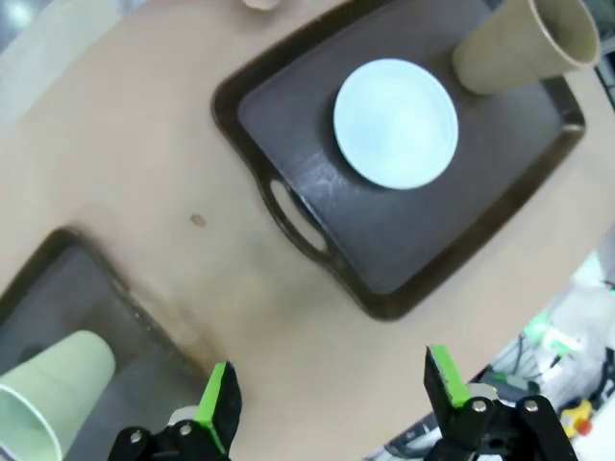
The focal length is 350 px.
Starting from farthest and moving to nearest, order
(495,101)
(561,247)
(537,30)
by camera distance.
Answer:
(561,247) > (495,101) > (537,30)

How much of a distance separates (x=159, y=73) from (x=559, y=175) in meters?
0.498

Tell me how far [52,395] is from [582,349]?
0.749m

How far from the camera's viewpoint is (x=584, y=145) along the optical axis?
373 millimetres

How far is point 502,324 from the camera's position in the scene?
15.24 inches

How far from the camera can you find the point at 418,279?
35.5 cm

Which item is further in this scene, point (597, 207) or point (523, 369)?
point (523, 369)

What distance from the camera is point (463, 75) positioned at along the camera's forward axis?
32.3 centimetres

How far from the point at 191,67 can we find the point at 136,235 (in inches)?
7.11

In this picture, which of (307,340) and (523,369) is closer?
(307,340)

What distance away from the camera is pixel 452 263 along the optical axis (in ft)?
1.133

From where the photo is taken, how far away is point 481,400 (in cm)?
8.7

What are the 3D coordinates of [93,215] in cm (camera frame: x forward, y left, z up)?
(32.0, 22.5, 2.1)

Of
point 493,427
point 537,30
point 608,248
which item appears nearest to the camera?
point 493,427

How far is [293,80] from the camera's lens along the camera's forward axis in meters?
0.323

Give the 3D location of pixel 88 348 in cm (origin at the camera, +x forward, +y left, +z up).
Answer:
(29.8, 22.5, -11.6)

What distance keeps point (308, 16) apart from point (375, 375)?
15.81 inches

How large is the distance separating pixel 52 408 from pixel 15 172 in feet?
0.906

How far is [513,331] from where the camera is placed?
1.282 ft

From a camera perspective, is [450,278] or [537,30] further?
[450,278]

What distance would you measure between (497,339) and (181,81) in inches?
18.78

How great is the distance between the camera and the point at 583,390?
611 mm

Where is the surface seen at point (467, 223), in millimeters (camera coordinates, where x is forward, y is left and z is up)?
(359, -177, 14)
